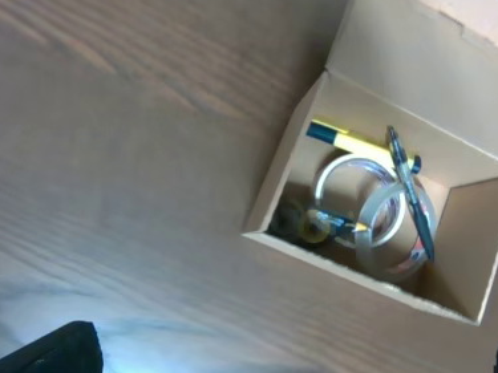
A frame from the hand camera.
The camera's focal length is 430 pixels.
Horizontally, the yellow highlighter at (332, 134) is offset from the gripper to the right.
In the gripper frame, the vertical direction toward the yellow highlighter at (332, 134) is down.
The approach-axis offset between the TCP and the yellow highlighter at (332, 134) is 31.1 centimeters.
